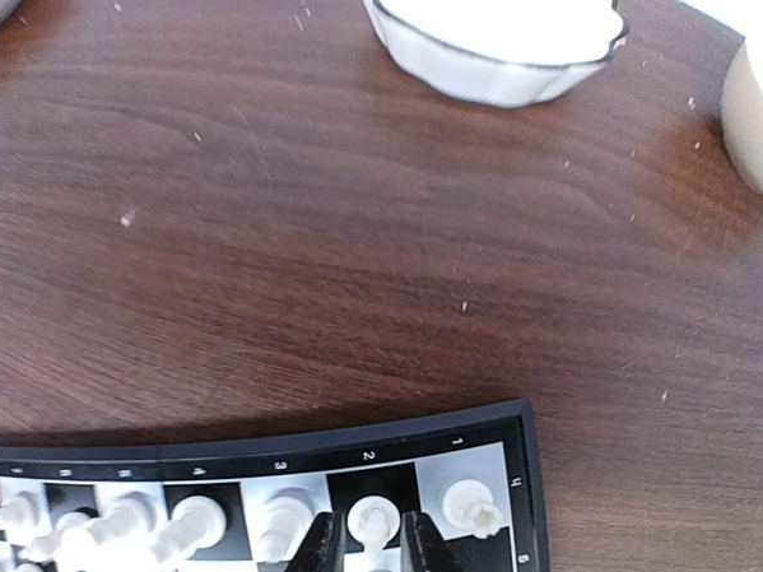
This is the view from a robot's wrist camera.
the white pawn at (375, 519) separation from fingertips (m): 0.047
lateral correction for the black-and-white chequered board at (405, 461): right
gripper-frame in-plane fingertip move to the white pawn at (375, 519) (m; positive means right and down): [0.002, 0.035]
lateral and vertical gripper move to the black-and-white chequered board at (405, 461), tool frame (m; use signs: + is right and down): [0.012, 0.022]
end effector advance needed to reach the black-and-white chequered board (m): 0.048
